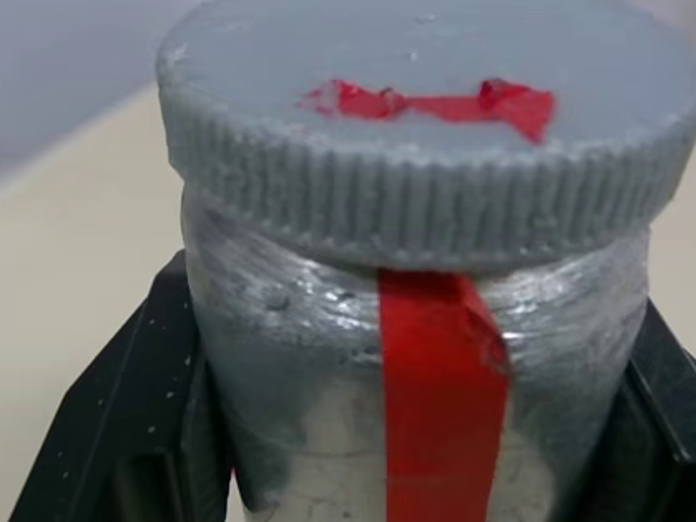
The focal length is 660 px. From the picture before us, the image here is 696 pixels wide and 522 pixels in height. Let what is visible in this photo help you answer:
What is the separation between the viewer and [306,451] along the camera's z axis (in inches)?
2.45

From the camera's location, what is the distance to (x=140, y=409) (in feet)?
0.199

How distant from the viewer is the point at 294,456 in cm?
6.3

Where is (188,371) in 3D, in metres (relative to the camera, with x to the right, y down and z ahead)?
(-0.016, 0.011, 0.064)

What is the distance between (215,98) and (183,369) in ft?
0.088

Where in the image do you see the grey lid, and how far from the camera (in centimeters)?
(426, 30), 6.4 centimeters

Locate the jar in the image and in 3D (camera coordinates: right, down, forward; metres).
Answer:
(303, 479), at (-0.004, 0.021, 0.065)

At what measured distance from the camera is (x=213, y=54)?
59mm

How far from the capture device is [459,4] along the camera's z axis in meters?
0.068

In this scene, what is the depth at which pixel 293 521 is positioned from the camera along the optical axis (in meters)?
0.070

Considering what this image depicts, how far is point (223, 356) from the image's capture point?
0.207ft

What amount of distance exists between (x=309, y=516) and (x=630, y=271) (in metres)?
0.039

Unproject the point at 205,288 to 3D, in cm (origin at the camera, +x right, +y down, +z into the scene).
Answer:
(-1.3, 0.2, 6.1)

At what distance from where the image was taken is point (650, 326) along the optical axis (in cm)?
7.0
